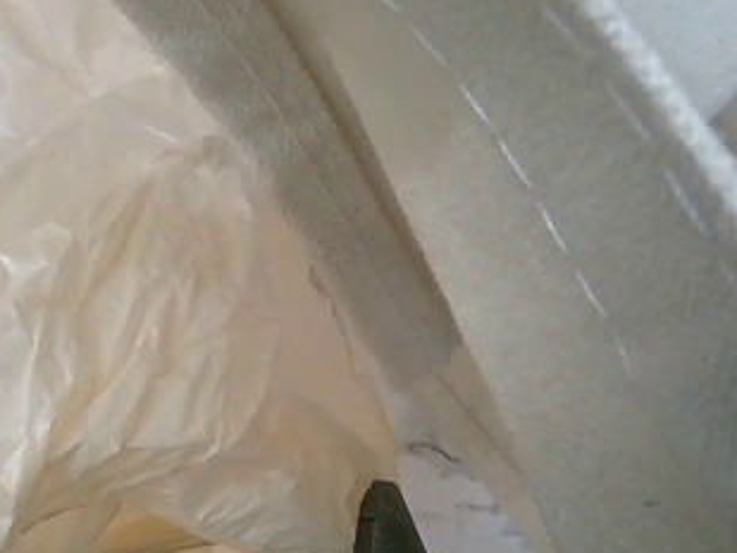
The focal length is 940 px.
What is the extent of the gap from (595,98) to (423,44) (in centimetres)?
2.6

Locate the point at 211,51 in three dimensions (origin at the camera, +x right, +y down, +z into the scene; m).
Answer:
(-0.017, -0.024, 0.106)

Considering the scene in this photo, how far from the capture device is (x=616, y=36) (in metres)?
0.048

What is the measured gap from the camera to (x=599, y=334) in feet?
0.240

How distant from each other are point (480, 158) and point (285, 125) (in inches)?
1.83

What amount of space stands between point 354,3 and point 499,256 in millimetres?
26

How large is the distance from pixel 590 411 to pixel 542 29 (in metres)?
0.041

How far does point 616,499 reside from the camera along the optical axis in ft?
0.286

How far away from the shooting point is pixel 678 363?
0.196 ft

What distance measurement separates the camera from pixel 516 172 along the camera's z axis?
0.073 metres

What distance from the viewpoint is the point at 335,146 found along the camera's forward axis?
12.7 centimetres

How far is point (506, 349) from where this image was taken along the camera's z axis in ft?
0.320

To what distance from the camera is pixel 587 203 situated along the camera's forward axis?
0.062 meters

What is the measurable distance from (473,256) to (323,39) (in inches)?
1.14

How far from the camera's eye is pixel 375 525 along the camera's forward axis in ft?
0.389

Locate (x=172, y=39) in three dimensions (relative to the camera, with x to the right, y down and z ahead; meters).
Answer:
(-0.021, -0.025, 0.104)

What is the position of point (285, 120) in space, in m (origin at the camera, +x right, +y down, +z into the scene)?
(-0.010, -0.019, 0.121)
